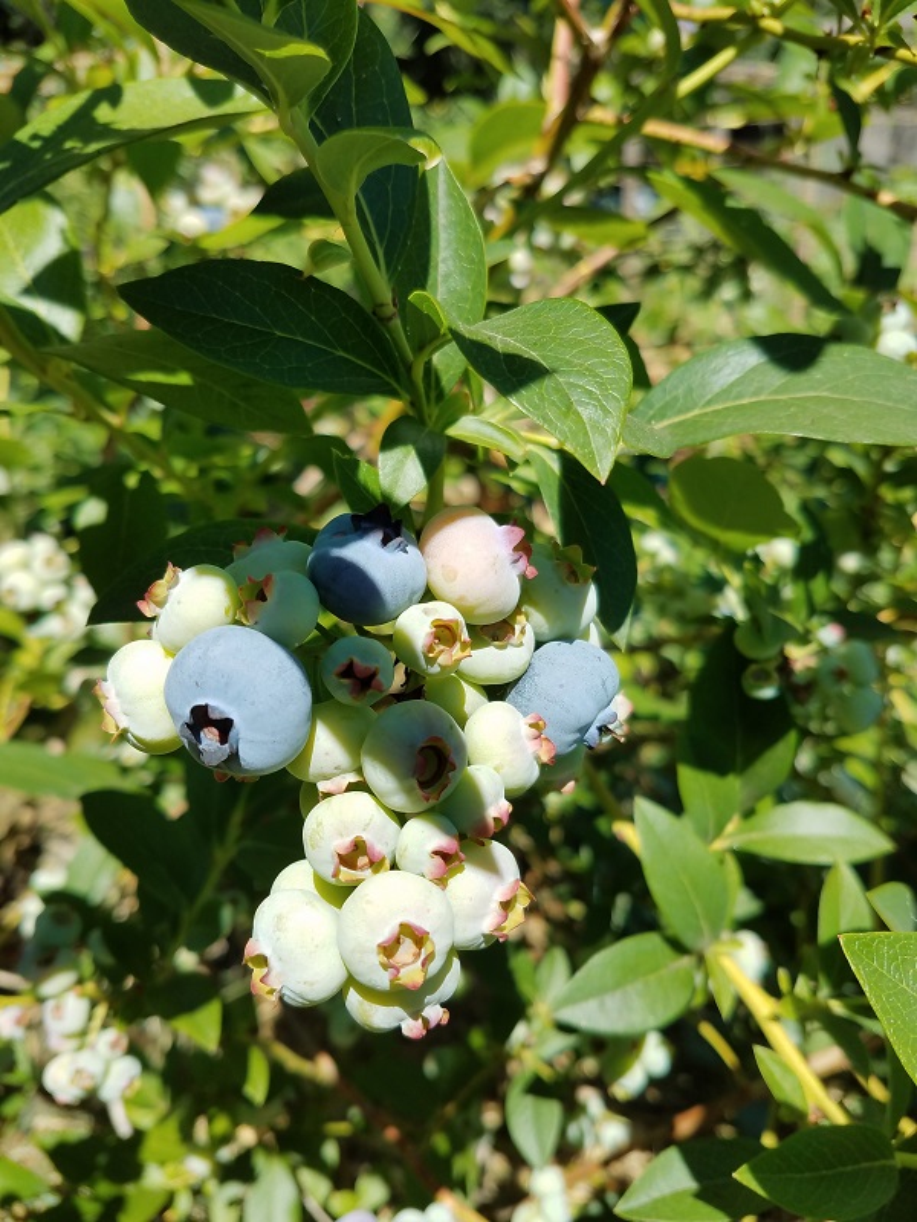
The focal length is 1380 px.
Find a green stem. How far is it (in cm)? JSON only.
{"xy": [358, 249], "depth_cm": 16.0}
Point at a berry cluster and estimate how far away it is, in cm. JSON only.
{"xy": [376, 735], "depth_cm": 14.8}
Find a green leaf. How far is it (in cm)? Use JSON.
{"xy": [269, 324], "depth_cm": 16.3}
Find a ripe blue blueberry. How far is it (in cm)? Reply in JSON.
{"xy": [239, 701], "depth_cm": 14.1}
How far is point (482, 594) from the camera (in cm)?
15.3
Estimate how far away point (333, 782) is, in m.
0.15
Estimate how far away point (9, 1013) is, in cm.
24.4
